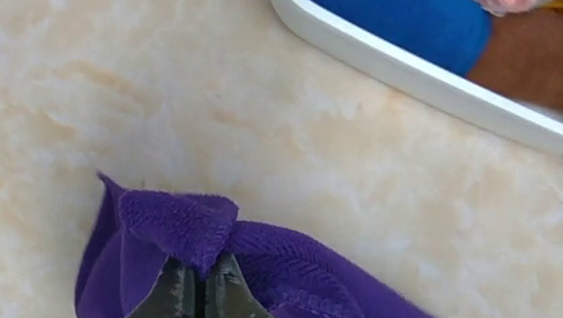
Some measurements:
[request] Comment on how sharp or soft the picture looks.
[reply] The picture is somewhat soft, with fine detail a little blurred.
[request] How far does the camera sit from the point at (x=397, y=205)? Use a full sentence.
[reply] The camera sees the point at (x=397, y=205) at a depth of 0.480 m.
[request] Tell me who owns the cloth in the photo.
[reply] Can't tell from the photo
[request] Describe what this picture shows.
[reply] A dark gripper is at a bunched purple cloth on a pale, marbled surface, with part of a white-rimmed container holding blue and brown items at the upper right.
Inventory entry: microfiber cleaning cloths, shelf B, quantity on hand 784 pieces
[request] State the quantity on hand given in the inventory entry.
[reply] 784 pieces
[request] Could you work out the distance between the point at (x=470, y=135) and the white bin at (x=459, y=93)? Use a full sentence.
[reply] Measured in 3D, the distance from the point at (x=470, y=135) to the white bin at (x=459, y=93) is 0.074 m.
